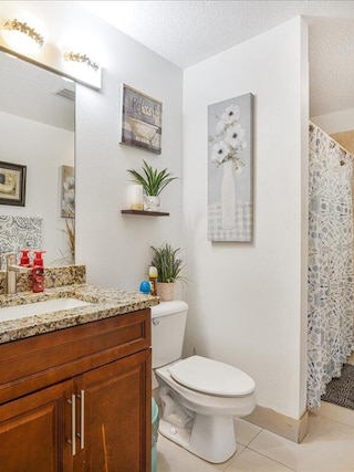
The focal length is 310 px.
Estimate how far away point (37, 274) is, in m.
1.410
